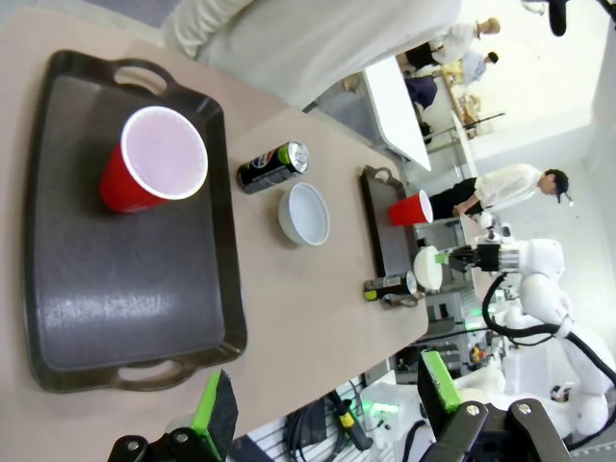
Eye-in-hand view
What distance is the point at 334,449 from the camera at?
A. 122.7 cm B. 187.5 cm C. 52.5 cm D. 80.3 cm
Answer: D
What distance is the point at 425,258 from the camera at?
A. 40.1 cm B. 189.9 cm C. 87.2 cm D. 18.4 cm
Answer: C
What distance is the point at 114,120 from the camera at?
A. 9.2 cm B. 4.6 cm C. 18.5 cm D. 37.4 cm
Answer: D
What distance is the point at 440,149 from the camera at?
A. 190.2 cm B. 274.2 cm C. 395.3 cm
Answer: C
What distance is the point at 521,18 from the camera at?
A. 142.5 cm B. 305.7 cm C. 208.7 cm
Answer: B
